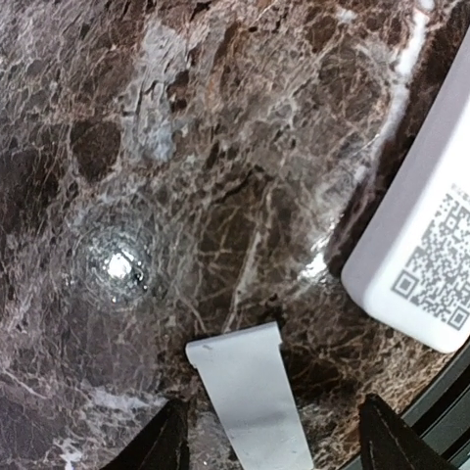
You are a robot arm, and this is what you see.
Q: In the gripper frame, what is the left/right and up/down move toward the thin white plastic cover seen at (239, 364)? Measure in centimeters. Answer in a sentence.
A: Pointing the fingers straight at the thin white plastic cover seen at (239, 364) calls for a shift of 1.0 cm to the left and 1.7 cm up.
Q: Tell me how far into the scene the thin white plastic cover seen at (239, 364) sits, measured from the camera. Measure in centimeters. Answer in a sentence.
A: The distance between the lens and the thin white plastic cover seen at (239, 364) is 9.0 cm.
